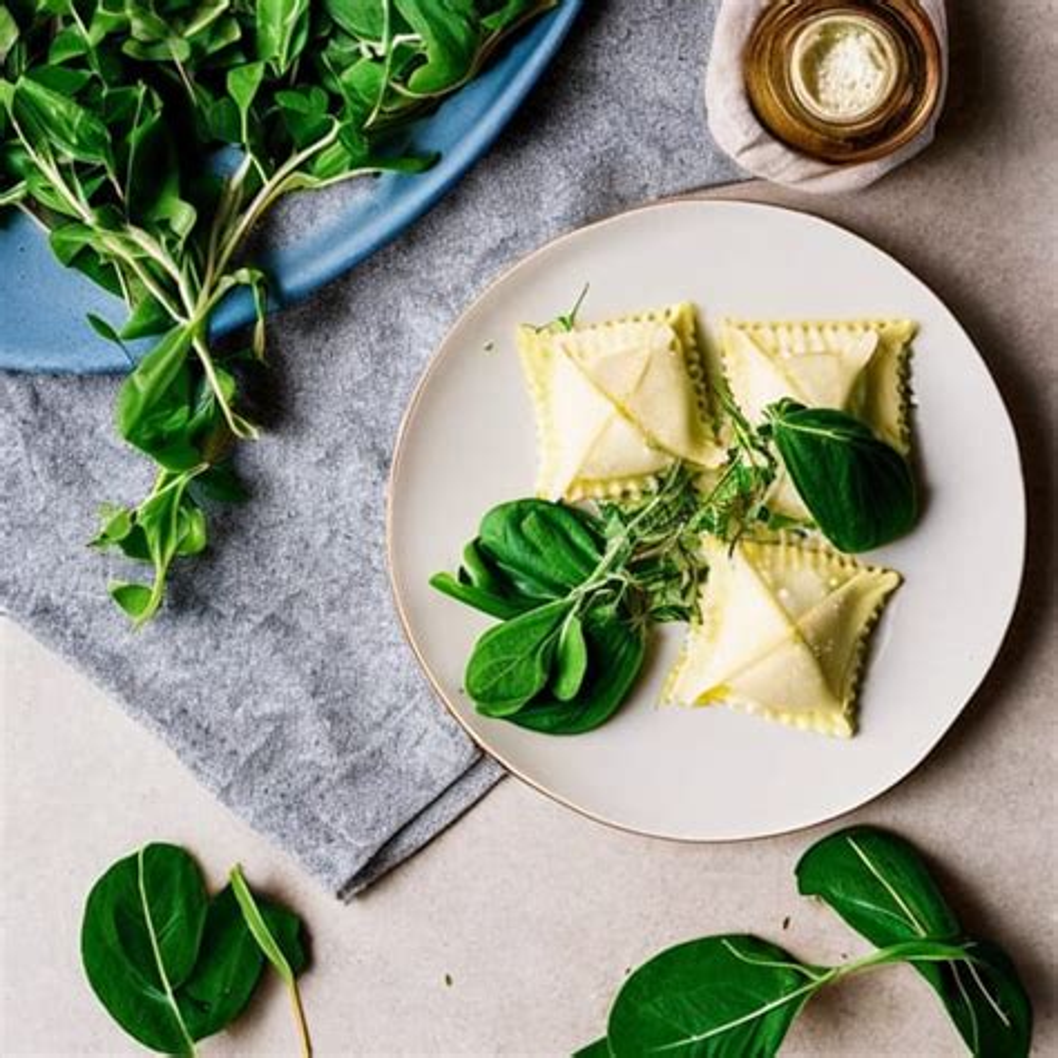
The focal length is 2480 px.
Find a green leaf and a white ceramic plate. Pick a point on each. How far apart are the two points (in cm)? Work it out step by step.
Green leaf: pixel (146, 943), depth ~ 84.5 cm
White ceramic plate: pixel (934, 559), depth ~ 80.0 cm
Gap in the image plane ~ 29.3 cm
Depth gap = 84.5 - 80.0 = 4.5 cm
Total distance = sqrt(gap in the image plane**2 + depth gap**2) = sqrt(29.3**2 + 4.5**2) = 29.6 cm
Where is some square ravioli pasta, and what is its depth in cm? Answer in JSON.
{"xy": [782, 632], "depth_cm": 79.5}
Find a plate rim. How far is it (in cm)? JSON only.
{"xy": [402, 449], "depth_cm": 80.9}
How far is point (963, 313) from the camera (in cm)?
81.3
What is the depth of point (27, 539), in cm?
84.8
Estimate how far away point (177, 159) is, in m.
0.794
